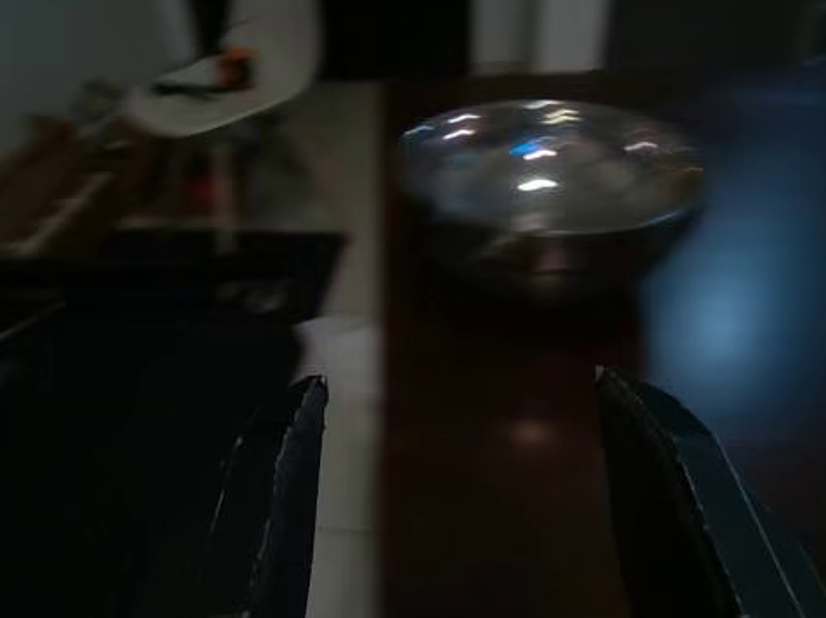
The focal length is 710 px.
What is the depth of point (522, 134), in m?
0.410
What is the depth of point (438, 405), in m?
0.330
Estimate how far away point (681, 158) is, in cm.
37.2
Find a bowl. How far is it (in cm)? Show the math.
Pixel: (549, 201)
Endpoints: (411, 201), (700, 201)
Size in the image = 700 - 411 = 289 px
Actual size: about 14.2 cm
Distance from the camera = focal length * actual size / size in the image = 710 * 14.2 / 289 = 34.9 cm
